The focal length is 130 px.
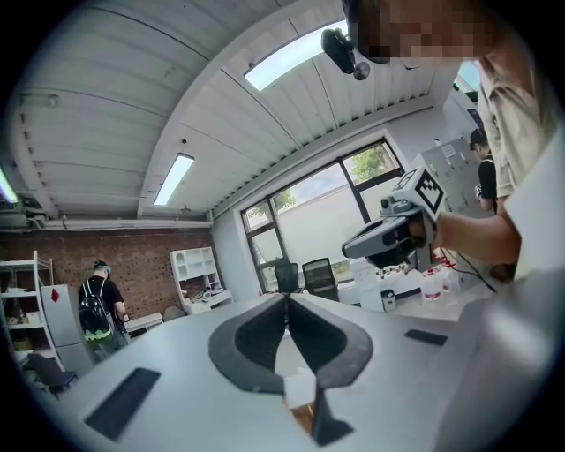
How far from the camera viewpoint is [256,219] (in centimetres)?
326.4

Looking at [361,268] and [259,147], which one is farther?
[259,147]

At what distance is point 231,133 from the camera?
4.831 feet

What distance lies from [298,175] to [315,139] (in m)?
0.730

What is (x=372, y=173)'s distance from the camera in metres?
2.043

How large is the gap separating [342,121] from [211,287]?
4410mm

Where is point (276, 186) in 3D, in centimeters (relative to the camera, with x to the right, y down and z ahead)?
(-16.4, -85.6, 272.5)

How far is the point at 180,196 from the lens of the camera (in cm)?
228.8

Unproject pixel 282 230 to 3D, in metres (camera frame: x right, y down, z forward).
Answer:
(-0.055, 0.077, 2.896)

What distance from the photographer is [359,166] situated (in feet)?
7.037

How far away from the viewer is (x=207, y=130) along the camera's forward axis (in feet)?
4.180

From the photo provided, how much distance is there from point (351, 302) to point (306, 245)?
132.1cm

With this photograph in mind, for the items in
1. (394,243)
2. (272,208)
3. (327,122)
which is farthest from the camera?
(272,208)

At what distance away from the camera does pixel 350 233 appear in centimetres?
173.1

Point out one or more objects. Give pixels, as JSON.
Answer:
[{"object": "box", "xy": [301, 415]}]

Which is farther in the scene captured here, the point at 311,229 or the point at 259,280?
the point at 259,280

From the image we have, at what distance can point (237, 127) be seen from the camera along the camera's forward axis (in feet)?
4.614

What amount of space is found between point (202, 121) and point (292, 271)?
2.516m
